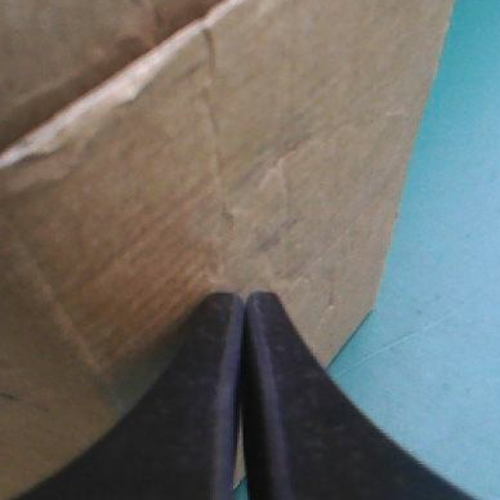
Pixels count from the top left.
The distance from the camera to the box at <112, 107> comes out to 0.08 m.
On the wrist cam picture, the box at <112, 107> is away from where the fingers aim, vertically, by 0.05 m up.
Relative to my fingers, the box at <112, 107> is on my left.
